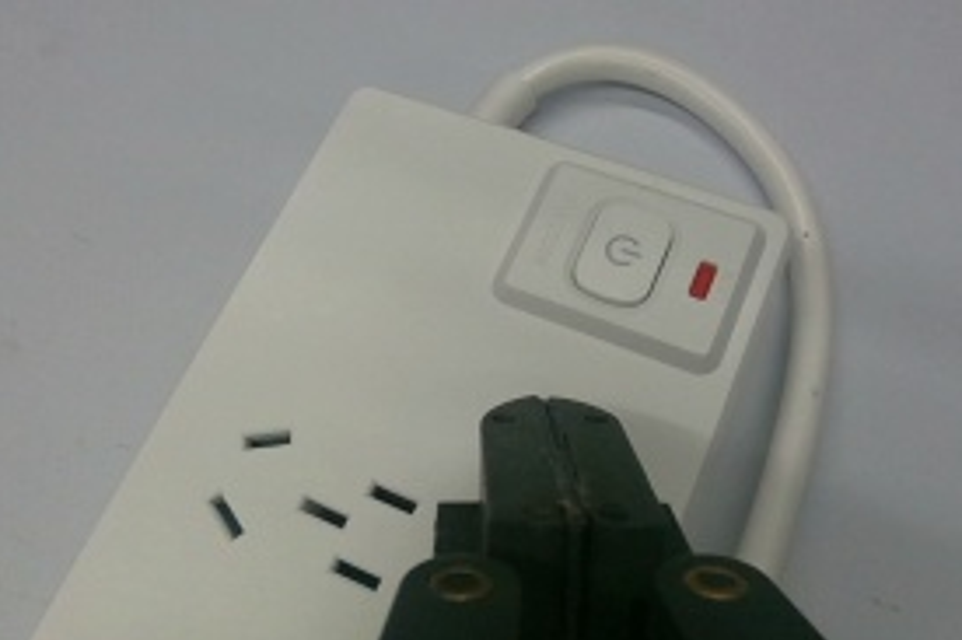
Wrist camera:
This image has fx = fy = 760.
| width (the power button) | 1.3 centimetres. |
